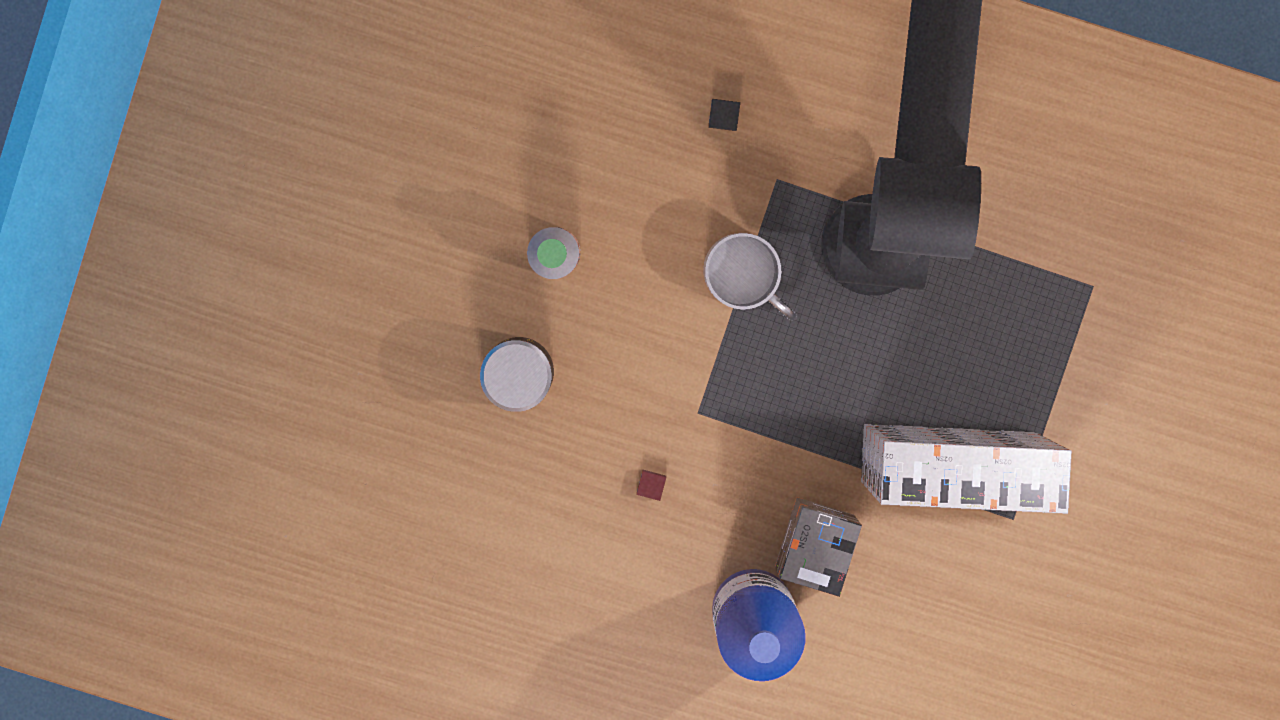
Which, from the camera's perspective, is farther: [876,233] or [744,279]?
[744,279]

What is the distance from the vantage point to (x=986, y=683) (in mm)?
3445

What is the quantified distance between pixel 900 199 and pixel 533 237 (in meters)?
0.625

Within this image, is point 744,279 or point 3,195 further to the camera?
point 744,279

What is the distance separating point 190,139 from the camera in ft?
11.218

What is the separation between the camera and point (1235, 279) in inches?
134.94

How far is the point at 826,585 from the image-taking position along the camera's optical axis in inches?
130.61

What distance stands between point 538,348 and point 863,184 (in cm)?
39.8

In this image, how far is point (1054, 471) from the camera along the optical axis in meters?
3.153

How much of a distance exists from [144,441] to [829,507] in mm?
735

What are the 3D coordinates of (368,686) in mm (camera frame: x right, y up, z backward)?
(-291, -350, -3444)

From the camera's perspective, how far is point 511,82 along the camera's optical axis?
3.417 metres

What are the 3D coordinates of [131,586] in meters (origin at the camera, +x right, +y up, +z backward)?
(-0.544, -0.242, -3.439)

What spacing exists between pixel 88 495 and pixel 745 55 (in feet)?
2.770

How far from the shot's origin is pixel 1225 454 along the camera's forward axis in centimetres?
343.5

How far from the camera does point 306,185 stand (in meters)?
3.421

